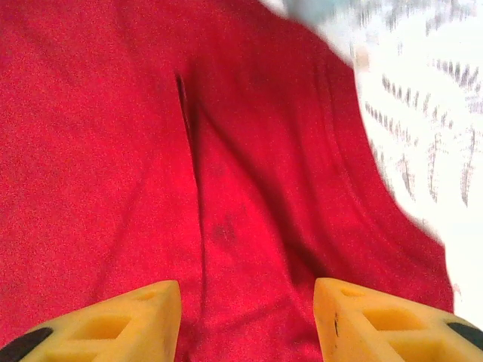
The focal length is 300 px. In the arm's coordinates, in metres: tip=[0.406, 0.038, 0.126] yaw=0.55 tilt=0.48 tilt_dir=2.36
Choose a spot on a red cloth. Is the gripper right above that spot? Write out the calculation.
Red cloth: at (252, 201)
Going straight down, the gripper lands at: (265, 237)
Gap right in the picture ≈ -0.009 m
Gap up in the picture ≈ 0.024 m
Picture right, in the arm's axes = (cos(yaw), sin(yaw)) = (cos(0.55), sin(0.55)) = (0.853, 0.523)
Picture up, in the arm's axes = (-sin(yaw), cos(yaw)) = (-0.523, 0.853)
Move = gap right × picture right + gap up × picture up = -0.009 × (0.853, 0.523) + 0.024 × (-0.523, 0.853) = (-0.020, 0.016) m
Goal = tip + move = (0.406, 0.038) + (-0.020, 0.016) = (0.386, 0.054) m
Distance to move = √((-0.020)² + 0.016²) = 0.026 m
Lined up (within 0.02 m)? 0.026 ≥ 0.02, so no
